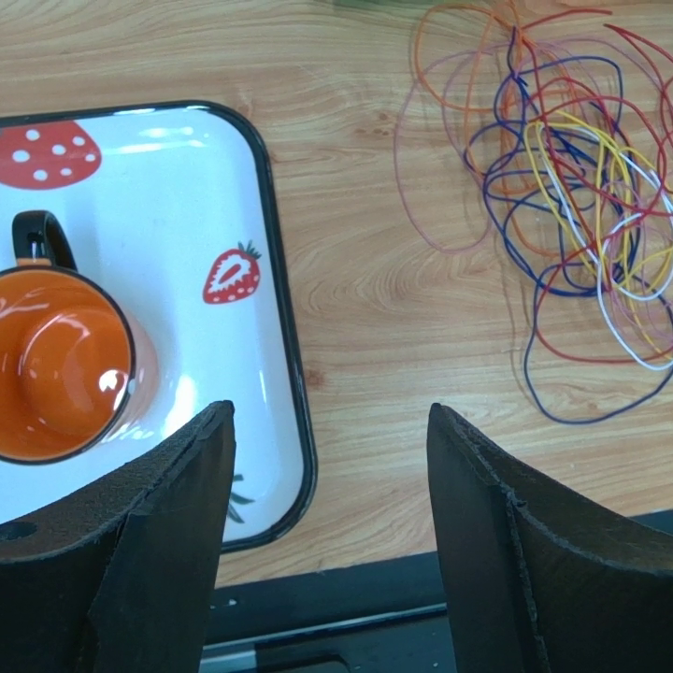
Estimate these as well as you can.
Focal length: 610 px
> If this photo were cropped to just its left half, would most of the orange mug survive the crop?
yes
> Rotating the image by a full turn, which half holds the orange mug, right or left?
left
